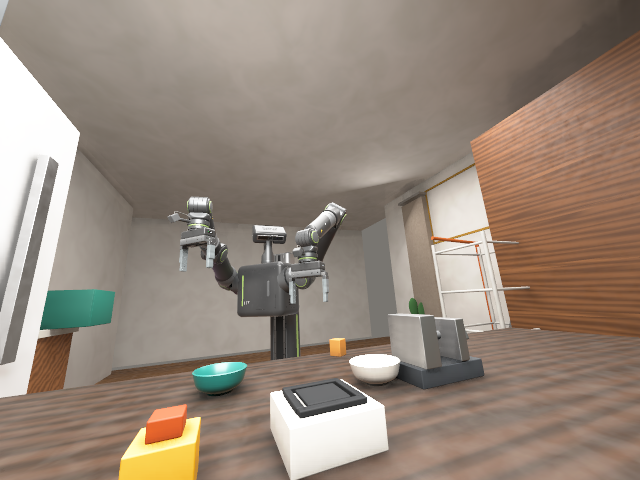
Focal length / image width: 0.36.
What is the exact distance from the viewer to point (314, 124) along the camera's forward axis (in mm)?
2564

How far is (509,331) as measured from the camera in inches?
42.67

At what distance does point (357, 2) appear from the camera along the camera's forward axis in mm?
1525

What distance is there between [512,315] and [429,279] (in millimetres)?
1698

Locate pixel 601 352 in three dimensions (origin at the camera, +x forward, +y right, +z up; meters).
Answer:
(0.668, 0.764, -0.306)

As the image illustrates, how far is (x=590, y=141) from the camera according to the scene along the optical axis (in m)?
1.586

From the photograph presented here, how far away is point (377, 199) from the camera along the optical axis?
15.181ft

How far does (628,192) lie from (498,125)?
103.5cm

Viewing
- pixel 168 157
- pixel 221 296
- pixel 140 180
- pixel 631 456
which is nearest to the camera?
pixel 631 456

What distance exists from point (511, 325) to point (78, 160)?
4597 mm

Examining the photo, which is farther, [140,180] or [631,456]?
[140,180]

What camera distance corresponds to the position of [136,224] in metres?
4.856

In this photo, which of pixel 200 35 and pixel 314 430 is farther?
pixel 200 35

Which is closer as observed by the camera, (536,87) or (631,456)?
(631,456)

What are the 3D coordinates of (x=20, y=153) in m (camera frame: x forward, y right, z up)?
(0.847, -1.031, 0.298)

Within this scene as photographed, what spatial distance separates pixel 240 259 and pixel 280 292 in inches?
176.64

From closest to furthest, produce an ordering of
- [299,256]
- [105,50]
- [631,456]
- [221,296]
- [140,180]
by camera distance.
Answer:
[631,456] < [299,256] < [105,50] < [140,180] < [221,296]

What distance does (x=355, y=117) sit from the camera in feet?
8.188

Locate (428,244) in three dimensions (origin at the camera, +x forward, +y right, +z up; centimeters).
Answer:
(371.3, 163.7, -6.8)

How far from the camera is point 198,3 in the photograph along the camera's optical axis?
1.487m

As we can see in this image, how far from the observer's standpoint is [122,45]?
66.93 inches

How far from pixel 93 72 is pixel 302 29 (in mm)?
1634

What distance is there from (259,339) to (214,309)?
3.657 feet
